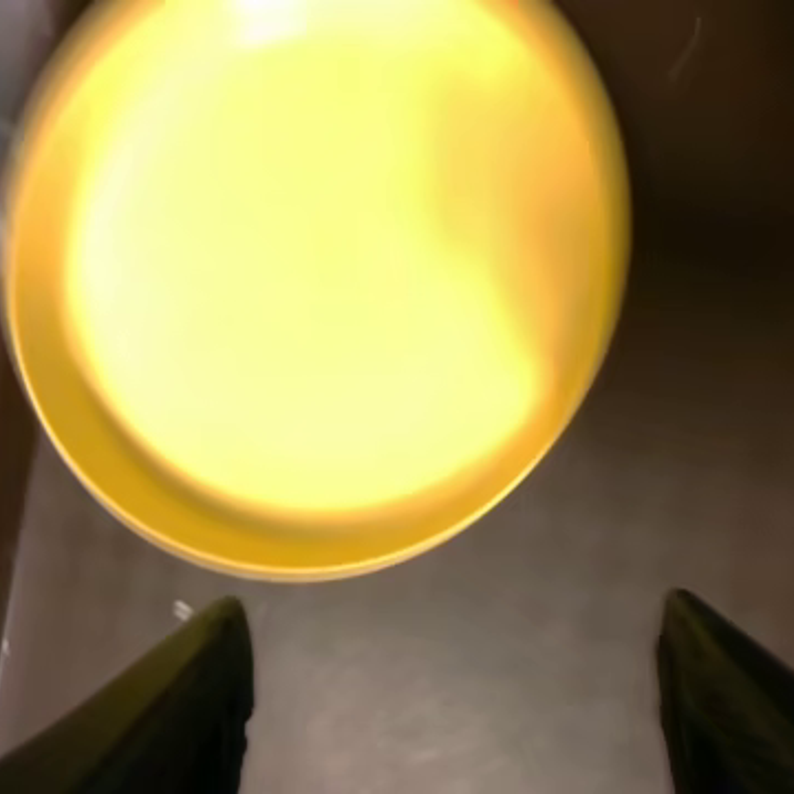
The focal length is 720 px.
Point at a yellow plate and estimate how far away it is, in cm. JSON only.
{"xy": [318, 210], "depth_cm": 22.1}
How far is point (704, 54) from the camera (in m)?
0.205
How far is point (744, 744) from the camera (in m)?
0.069
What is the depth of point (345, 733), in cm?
21.6
